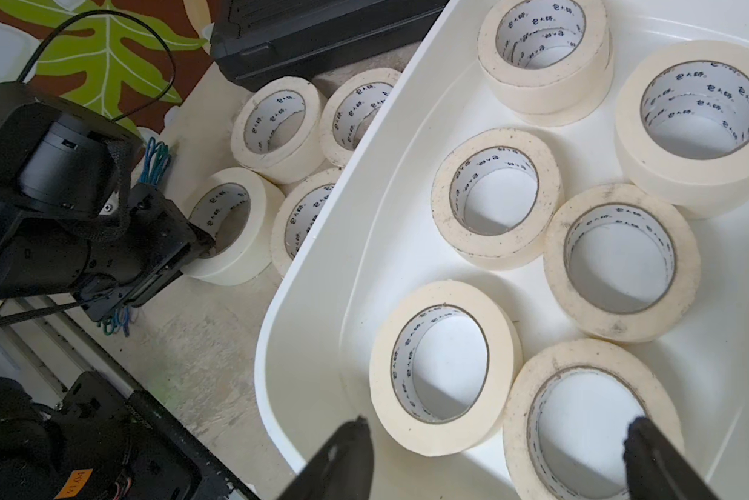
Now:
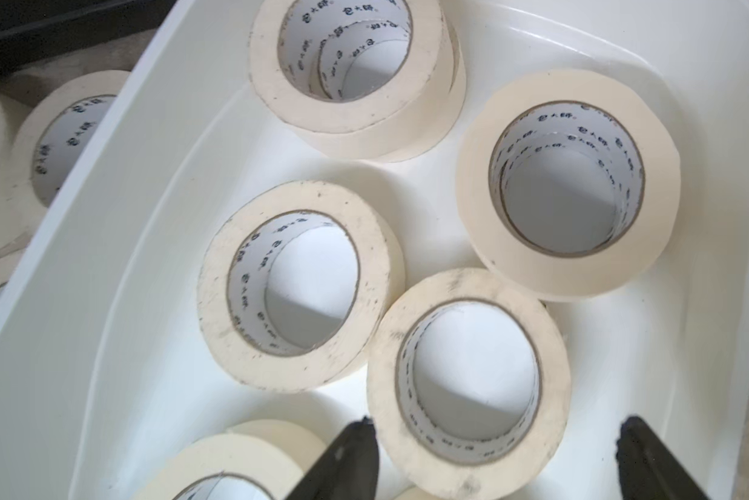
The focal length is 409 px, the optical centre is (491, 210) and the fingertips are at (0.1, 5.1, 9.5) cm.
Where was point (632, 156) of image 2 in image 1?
out of view
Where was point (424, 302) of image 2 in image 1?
[585, 204]
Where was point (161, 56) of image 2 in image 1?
[430, 45]
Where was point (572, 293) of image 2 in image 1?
[703, 181]
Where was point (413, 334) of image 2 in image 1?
[576, 228]
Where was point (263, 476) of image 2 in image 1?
[473, 310]
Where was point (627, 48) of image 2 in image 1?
out of view
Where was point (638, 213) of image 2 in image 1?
out of view
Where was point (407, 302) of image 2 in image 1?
[573, 203]
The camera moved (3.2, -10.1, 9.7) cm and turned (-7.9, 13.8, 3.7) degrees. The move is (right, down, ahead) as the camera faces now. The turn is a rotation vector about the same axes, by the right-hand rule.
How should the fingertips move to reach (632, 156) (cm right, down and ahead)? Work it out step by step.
Match in image 1: out of view, so can't triangulate
Depth ≈ 21.7 cm
Right of the camera ≈ 7.5 cm
Down from the camera ≈ -2.7 cm
Offset = (right, down, depth) - fingertips = (7.5, -2.7, 21.7) - (0.1, 5.1, 9.5) = (7.4, -7.8, 12.2) cm
Between the fingers? no
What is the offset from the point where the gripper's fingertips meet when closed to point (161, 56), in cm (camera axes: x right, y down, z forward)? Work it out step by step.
Match in image 1: (430, 45)
Lens distortion: small
Without the rotation = (430, 45) rotated by (7.9, -13.8, -3.7) degrees = (300, -32)
Disparity in x = 300 - 161 = 139 px
Pixels from centre = 300 - 491 = -191 px
Depth = (focal length · move right - pixels from centre · move ahead) / disparity = (409 · 3.2 - (-191) · 9.7) / 139 = (1308.8 - (-1852.7)) / 139 = 3161.5 / 139 = 22.7 cm
Right of the camera ≈ -18.4 cm
Down from the camera ≈ -8.0 cm
Offset = (right, down, depth) - fingertips = (-18.4, -8.0, 22.7) - (0.1, 5.1, 9.5) = (-18.5, -13.1, 13.2) cm
Between the fingers? no
